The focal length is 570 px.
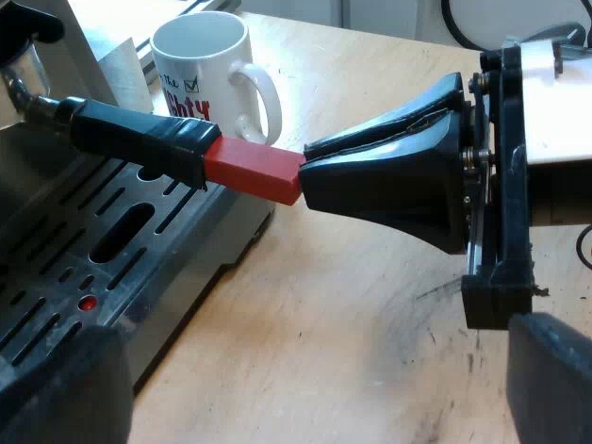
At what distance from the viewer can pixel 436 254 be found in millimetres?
414

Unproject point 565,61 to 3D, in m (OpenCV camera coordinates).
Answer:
(0.095, -0.057, 0.204)

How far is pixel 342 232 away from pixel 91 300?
0.19 m

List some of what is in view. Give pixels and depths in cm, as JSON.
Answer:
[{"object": "desk", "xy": [370, 325], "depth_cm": 37.4}, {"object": "white mug", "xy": [201, 71], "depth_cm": 45.5}, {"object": "metal holder", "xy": [22, 90], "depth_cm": 28.7}]

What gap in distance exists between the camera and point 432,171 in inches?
7.97

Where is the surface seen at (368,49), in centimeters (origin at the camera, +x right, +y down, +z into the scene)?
(7.8, -18.7, 62.6)

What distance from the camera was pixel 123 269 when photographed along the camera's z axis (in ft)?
1.15

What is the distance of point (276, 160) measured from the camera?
254 mm

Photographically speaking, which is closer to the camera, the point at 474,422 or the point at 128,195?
the point at 474,422

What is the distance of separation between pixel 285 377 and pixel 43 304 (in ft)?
0.49

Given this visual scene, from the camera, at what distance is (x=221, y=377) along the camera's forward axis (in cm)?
35.4

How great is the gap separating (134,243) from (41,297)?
0.06 m

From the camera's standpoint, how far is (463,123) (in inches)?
8.51

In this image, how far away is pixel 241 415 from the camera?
336mm

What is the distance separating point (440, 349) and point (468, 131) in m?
0.19

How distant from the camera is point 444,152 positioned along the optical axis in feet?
0.65

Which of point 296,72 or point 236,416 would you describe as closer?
point 236,416

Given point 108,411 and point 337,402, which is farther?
point 337,402
